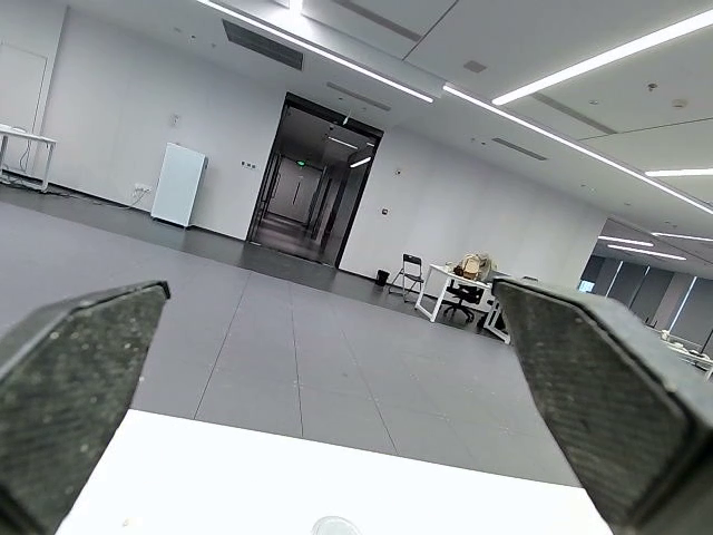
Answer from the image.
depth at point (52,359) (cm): 6
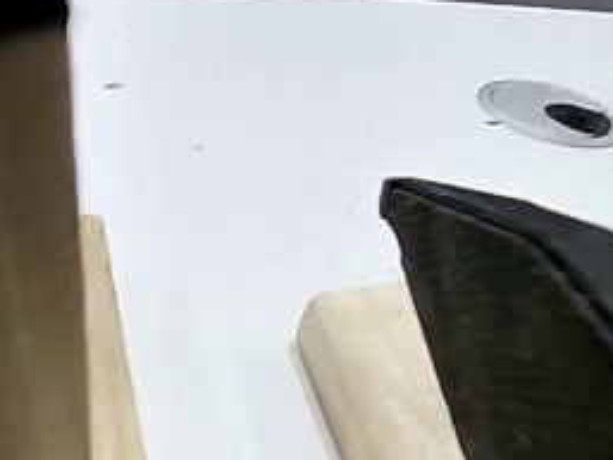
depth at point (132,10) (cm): 37
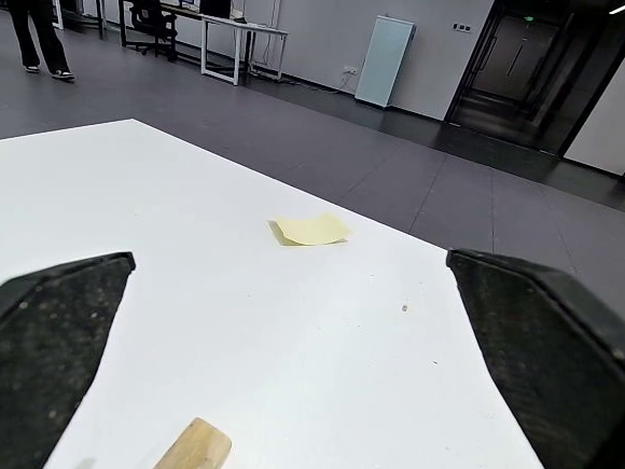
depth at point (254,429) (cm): 17
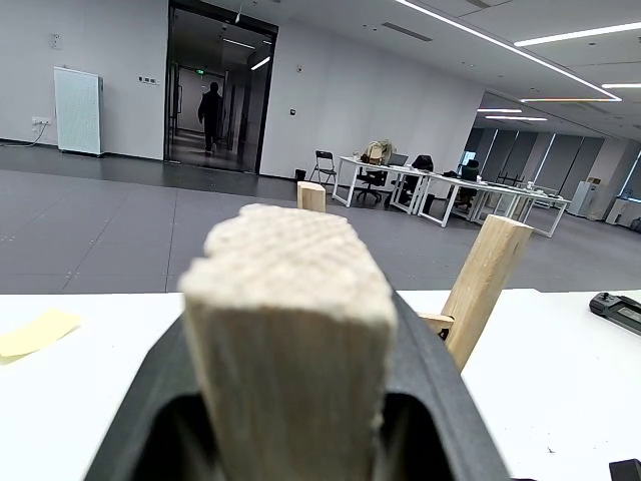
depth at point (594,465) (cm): 32
